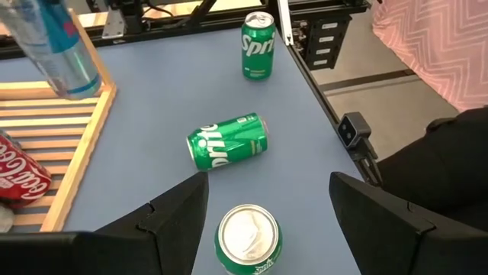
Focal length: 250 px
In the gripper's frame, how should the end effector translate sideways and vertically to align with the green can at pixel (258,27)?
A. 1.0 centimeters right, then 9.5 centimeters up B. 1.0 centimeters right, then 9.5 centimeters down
A
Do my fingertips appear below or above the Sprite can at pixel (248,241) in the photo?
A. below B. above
B
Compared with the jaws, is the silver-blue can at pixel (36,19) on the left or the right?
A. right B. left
B
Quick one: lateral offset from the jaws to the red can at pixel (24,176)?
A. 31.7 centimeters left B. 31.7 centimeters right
A
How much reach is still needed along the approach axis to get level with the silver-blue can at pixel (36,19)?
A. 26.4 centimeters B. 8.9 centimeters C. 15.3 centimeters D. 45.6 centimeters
C
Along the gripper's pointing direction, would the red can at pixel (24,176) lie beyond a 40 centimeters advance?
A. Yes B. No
B
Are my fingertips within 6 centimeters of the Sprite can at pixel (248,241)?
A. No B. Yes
A
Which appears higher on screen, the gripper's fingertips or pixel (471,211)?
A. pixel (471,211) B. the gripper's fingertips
B
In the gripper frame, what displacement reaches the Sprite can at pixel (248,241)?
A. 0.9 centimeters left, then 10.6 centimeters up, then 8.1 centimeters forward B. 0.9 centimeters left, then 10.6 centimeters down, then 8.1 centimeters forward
B
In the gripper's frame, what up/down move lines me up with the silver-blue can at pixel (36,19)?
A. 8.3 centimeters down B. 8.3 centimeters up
B
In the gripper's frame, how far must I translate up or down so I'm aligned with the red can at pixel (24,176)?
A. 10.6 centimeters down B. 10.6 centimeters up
A
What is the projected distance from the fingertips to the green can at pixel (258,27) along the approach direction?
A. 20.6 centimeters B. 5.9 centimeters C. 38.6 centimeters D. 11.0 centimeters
C
